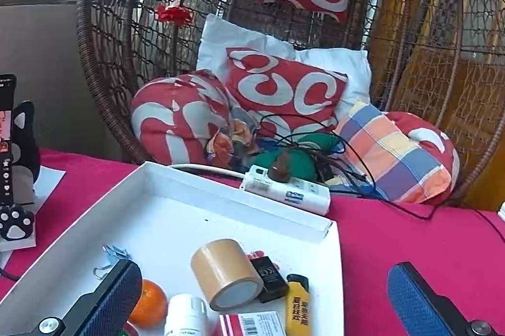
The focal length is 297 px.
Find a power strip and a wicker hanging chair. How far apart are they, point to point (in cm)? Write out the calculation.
Power strip: at (287, 191), depth ≈ 41.4 cm
Wicker hanging chair: at (436, 61), depth ≈ 75.8 cm
Offset across the image ≈ 64.2 cm
Depth offset = 75.8 - 41.4 = 34.4 cm
Distance = sqrt(offset across the image^2 + depth offset^2) = sqrt(64.2^2 + 34.4^2) = 72.8 cm
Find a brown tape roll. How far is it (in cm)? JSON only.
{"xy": [227, 275], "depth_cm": 23.1}
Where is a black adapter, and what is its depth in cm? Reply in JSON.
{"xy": [268, 278], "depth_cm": 27.3}
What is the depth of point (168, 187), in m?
0.363
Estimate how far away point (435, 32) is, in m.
0.779
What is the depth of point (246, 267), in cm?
24.5
